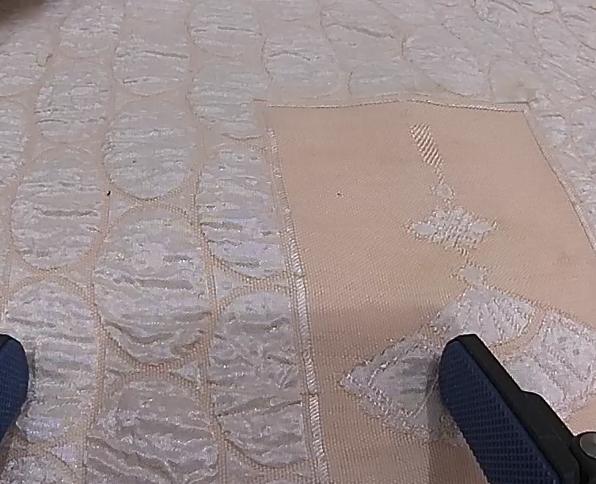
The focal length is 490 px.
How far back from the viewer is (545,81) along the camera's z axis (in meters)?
0.182

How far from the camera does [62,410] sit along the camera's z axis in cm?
10.0

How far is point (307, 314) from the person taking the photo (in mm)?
121

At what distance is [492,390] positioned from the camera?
0.297ft

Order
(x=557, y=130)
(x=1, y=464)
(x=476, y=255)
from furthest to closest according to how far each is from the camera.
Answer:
(x=557, y=130) → (x=476, y=255) → (x=1, y=464)

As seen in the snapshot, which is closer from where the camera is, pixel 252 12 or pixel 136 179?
pixel 136 179

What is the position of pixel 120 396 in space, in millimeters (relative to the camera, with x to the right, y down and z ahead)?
(-40, 37, 104)

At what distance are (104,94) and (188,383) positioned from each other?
106 mm

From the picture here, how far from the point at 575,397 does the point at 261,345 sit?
0.290 ft

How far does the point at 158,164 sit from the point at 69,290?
0.047 meters

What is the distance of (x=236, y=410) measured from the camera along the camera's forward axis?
10.7cm

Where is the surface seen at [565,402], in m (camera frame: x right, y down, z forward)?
(0.074, 0.045, 0.114)

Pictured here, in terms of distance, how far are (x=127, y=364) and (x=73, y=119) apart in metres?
0.088

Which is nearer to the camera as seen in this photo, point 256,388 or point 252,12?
point 256,388

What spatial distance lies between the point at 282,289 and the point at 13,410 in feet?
0.237

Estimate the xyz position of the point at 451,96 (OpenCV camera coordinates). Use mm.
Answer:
(58, -53, 170)

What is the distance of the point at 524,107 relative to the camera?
0.172m

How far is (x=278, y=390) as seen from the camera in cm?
11.1

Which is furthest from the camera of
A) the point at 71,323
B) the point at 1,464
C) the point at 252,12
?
the point at 252,12

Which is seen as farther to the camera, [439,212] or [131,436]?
[439,212]

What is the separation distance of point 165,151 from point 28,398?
8.3 cm

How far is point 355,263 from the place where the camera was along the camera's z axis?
0.426 ft

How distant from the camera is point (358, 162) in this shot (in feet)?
0.488
